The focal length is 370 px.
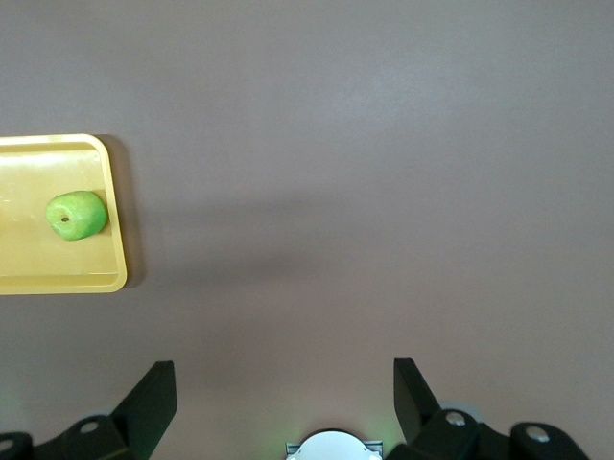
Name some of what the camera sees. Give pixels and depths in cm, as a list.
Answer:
- tray (38,260): 64.9 cm
- apple (77,216): 55.3 cm

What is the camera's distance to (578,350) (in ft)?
2.113

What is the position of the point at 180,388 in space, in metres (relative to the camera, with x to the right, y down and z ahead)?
(-0.246, 0.302, 0.708)

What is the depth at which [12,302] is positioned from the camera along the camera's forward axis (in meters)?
0.682

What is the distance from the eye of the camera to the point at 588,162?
56.8cm

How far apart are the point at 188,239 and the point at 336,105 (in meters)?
0.328

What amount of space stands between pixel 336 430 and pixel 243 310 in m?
0.298

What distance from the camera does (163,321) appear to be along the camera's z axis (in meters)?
0.674

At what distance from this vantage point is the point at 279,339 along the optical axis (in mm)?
670

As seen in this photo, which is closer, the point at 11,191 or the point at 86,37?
the point at 86,37

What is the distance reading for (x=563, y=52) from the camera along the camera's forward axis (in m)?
0.533

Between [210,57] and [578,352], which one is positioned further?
[578,352]

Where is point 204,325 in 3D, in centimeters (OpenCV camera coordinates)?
(-18.9, 17.0, 67.1)

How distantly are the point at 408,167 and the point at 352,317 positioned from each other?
0.898 ft

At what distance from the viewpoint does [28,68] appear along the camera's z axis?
57.8cm

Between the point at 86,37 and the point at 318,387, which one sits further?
the point at 318,387

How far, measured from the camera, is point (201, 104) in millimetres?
578

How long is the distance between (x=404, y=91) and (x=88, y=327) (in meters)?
0.690
